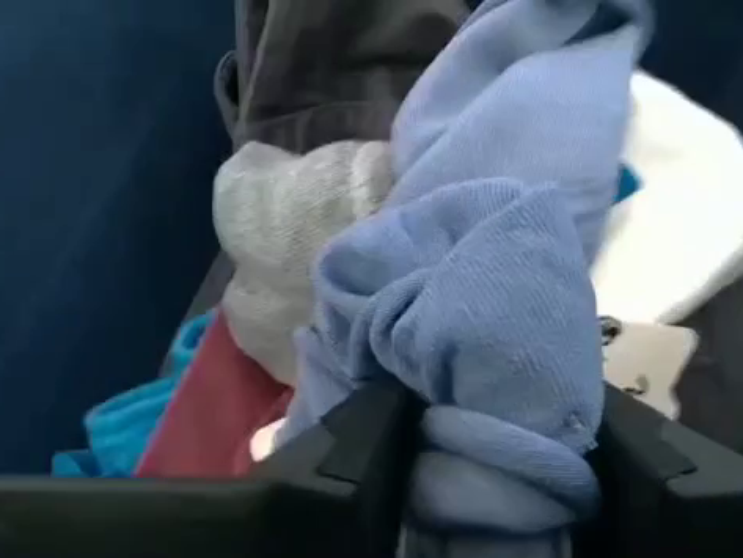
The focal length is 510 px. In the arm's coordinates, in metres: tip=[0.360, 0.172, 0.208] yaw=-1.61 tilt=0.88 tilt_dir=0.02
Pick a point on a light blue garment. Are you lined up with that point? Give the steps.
Light blue garment: at (483, 340)
Spot straight below the gripper: (483, 376)
Offset right in the image ≈ -0.001 m
Offset up in the image ≈ -0.011 m, ignoring height (the point only appears above the landing spot because of the viewpoint)
Image right, in the arm's axes = (cos(yaw), sin(yaw)) = (cos(-1.61), sin(-1.61)) = (-0.039, -0.999)
Image up, in the arm's axes = (-sin(yaw), cos(yaw)) = (0.999, -0.039)
Move = offset right × image right + offset up × image up = -0.001 × (-0.039, -0.999) + (-0.011) × (0.999, -0.039) = (-0.011, 0.001) m
New position = tip + move = (0.360, 0.172) + (-0.011, 0.001) = (0.349, 0.173) m
Distance to move = √((-0.011)² + 0.001²) = 0.011 m
Lined up (within 0.02 m)? 0.011 < 0.02, so yes
